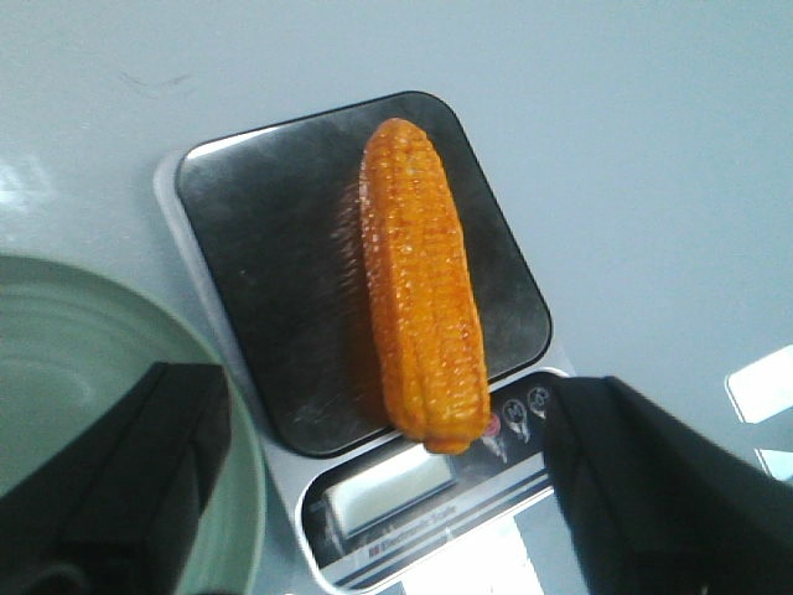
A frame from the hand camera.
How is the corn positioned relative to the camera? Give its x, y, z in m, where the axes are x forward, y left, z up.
(0.222, -0.010, -0.018)
